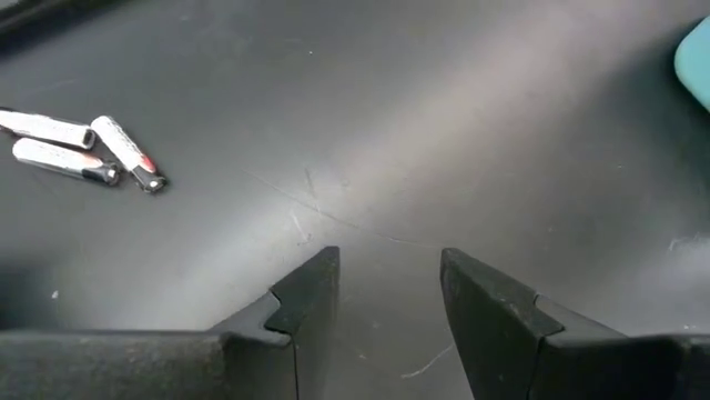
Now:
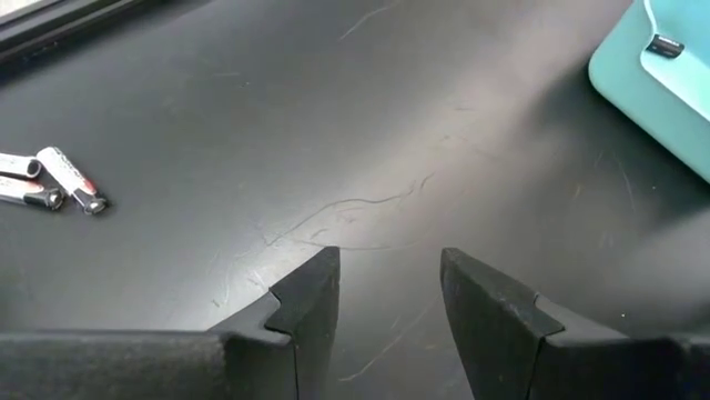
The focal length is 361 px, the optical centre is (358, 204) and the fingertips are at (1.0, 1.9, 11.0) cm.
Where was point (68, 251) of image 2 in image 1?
[126, 230]
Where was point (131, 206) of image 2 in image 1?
[187, 183]
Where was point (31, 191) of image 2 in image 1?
[90, 166]
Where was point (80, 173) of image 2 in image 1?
[137, 148]
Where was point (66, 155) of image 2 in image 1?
[121, 125]
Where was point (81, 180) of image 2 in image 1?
[139, 155]
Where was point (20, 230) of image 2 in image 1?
[77, 205]
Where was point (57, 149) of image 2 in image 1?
[112, 119]
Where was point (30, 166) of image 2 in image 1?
[85, 136]
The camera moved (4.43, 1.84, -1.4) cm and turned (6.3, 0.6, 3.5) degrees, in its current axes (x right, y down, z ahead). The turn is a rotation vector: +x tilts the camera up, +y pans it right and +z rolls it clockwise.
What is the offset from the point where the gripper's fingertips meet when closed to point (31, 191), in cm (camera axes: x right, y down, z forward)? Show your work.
In image 1: (90, 166)
Lens distortion: small
Without the rotation = (90, 166) rotated by (-6.3, -0.6, -3.5) degrees = (84, 222)
Parallax in x = 84 - 31 = 53 px
Pixels from centre = 84 - 358 = -274 px
Depth = (focal length · move right - pixels from centre · move ahead) / parallax = (361 · 4.43 - (-274) · (-1.4)) / 53 = (1599.23 - 383.6) / 53 = 1215.63 / 53 = 22.9 cm
Right of the camera ≈ -21.1 cm
Down from the camera ≈ -0.9 cm
From the fingertips = (right, down, depth) - fingertips = (-21.1, -0.9, 22.9) - (1.0, 1.9, 11.0) = (-22.1, -2.8, 11.9) cm
If I closed now, would that point be between the fingertips? no
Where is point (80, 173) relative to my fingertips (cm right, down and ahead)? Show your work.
In image 1: (137, 148)
Lens distortion: small
Without the rotation = (137, 148) rotated by (-6.3, -0.6, -3.5) degrees = (132, 201)
Parallax in x = 132 - 80 = 52 px
Pixels from centre = 132 - 358 = -226 px
Depth = (focal length · move right - pixels from centre · move ahead) / parallax = (361 · 4.43 - (-226) · (-1.4)) / 52 = (1599.23 - 316.4) / 52 = 1282.83 / 52 = 24.7 cm
Right of the camera ≈ -19.4 cm
Down from the camera ≈ -2.1 cm
From the fingertips = (right, down, depth) - fingertips = (-19.4, -2.1, 24.7) - (1.0, 1.9, 11.0) = (-20.4, -4.0, 13.7) cm
If I closed now, would that point be between the fingertips? no
